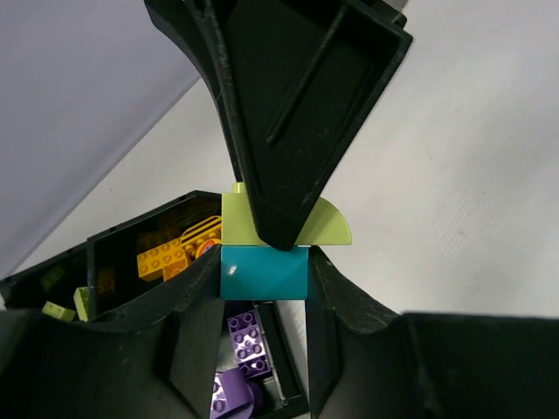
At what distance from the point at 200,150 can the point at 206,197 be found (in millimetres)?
156

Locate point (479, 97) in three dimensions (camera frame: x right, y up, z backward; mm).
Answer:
(250, 144, -414)

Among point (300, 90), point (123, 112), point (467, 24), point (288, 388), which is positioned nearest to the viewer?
point (300, 90)

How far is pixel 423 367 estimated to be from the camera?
0.034 metres

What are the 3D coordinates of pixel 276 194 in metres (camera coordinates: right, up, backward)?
(0.000, 0.007, -0.115)

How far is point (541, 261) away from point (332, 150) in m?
0.314

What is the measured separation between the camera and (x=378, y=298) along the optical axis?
347 mm

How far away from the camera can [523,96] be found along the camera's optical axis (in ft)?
1.304

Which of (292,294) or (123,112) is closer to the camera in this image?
(292,294)

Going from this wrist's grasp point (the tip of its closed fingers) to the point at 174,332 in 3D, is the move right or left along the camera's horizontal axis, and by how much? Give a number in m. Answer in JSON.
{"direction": "left", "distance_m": 0.017}

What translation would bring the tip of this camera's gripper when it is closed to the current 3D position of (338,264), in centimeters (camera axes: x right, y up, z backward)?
(7.4, -3.8, -22.6)

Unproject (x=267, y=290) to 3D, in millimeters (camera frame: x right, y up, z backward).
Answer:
(-3, -27, -122)

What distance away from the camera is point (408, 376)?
0.037m

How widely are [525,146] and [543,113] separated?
1.96 inches

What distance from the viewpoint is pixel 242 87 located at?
0.364ft

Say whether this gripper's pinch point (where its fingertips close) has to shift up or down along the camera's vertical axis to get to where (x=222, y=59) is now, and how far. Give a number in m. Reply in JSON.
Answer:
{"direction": "up", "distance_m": 0.066}

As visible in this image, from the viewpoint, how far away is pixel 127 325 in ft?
0.215

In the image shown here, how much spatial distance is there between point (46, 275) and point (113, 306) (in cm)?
11.6

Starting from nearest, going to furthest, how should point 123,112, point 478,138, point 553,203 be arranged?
point 553,203
point 478,138
point 123,112

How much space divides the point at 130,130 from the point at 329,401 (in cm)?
60.0

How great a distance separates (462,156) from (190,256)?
0.339 metres

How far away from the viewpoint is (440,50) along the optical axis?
464 millimetres

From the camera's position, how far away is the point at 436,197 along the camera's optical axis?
37.5cm

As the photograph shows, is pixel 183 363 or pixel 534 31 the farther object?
pixel 534 31

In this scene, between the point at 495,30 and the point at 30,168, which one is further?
the point at 30,168

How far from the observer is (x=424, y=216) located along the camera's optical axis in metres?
0.369

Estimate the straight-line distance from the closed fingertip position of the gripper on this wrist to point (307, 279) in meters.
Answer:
0.034
